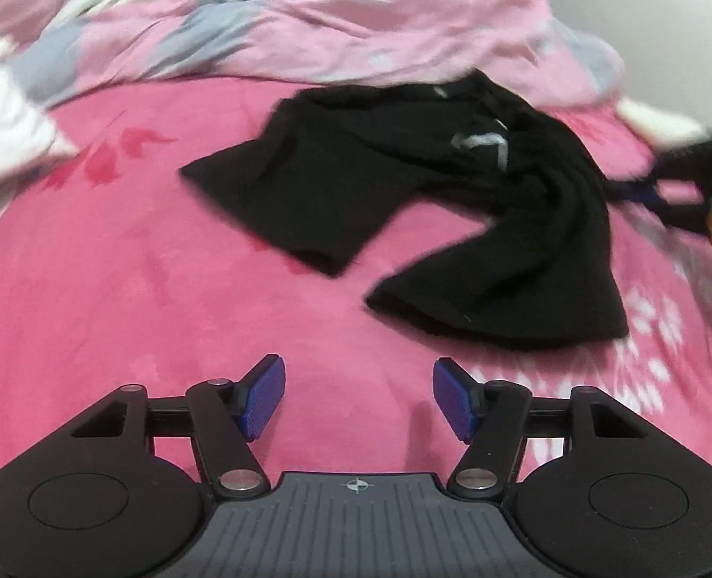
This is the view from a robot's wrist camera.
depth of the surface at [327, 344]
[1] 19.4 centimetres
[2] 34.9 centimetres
[1] 19.4 centimetres
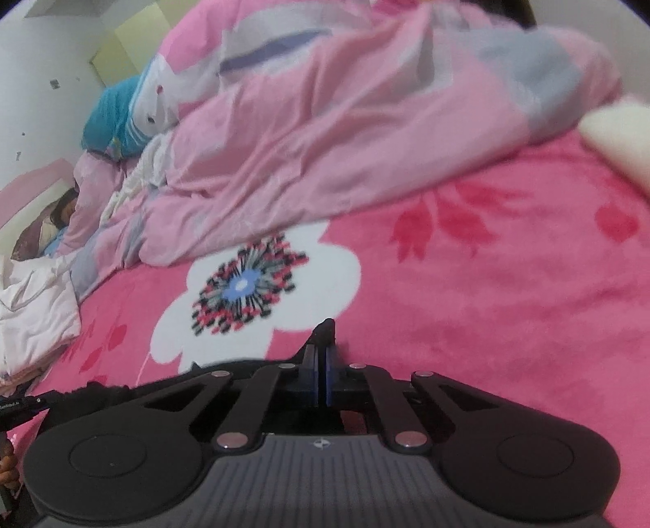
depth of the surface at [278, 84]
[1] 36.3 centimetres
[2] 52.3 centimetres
[1] 36.3 centimetres
